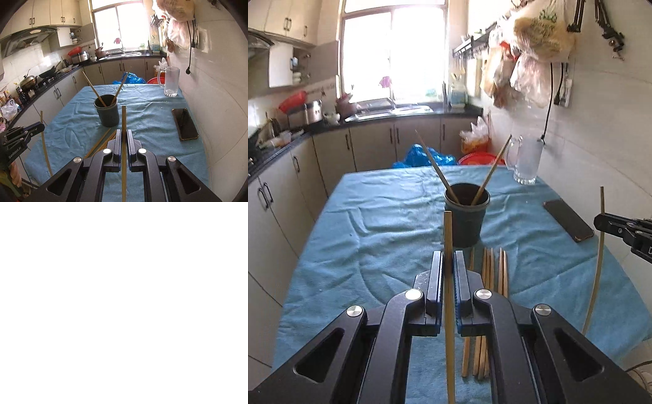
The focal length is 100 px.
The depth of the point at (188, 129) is 0.28 metres.
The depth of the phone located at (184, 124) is 0.30 metres.
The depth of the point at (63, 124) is 0.40 metres.
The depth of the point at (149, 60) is 1.27 metres.
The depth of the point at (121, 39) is 1.64 metres.
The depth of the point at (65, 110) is 0.49 metres.
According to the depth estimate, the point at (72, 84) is 1.32 metres from the camera.
